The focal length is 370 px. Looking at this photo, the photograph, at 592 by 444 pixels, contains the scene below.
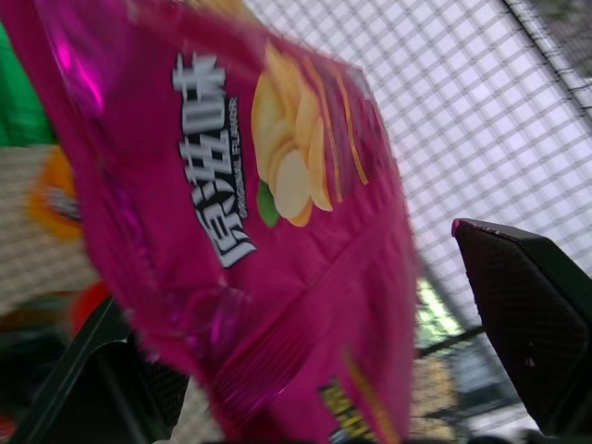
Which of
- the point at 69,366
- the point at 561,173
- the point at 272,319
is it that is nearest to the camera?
the point at 69,366

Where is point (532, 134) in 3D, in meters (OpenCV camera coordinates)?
(0.401, -0.144, 0.600)

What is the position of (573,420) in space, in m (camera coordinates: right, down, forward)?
(0.051, 0.036, 0.066)

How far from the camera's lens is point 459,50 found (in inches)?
24.45

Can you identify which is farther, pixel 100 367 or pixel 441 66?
pixel 441 66

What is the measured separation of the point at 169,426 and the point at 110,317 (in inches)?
0.99

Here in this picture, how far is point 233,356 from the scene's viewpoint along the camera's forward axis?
7.4 centimetres

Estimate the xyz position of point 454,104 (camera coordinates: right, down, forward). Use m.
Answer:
(0.290, -0.207, 0.644)

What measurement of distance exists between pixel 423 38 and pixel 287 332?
2.302 feet

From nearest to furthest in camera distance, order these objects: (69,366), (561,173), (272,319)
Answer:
(69,366) < (272,319) < (561,173)

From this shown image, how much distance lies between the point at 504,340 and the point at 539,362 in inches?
0.43

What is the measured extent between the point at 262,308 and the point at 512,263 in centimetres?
5.4

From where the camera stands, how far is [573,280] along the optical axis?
2.60 inches

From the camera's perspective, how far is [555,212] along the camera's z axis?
609 millimetres

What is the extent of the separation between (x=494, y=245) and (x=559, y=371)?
0.029 metres

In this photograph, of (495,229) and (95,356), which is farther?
(495,229)

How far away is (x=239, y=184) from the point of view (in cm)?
8.1

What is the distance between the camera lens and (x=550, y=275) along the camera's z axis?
0.220ft

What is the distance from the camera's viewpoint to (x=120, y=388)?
0.067 meters

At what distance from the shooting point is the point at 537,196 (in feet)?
2.020

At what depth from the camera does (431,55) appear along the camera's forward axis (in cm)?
64.3

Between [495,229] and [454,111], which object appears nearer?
[495,229]

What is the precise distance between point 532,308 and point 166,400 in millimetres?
75
